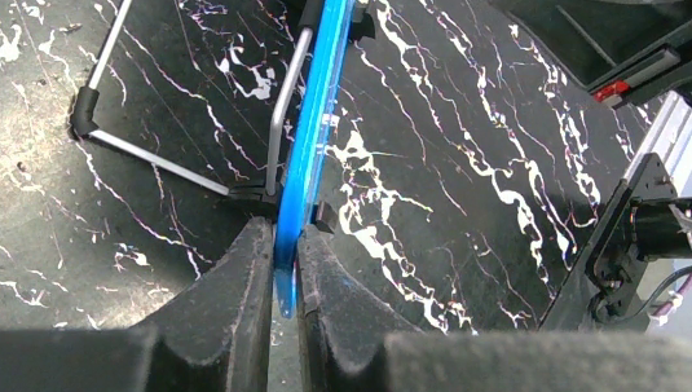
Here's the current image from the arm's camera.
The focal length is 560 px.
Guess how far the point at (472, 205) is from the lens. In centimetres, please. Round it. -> About 48 cm
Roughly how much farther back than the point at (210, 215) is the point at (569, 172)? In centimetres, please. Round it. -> About 24 cm
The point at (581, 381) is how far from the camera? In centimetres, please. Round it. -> About 3 cm
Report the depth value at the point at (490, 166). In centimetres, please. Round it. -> About 50 cm
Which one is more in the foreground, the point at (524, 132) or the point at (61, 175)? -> The point at (61, 175)
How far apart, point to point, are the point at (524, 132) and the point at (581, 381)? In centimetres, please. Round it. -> About 52 cm
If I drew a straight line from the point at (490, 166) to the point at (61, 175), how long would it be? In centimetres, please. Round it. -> About 35 cm
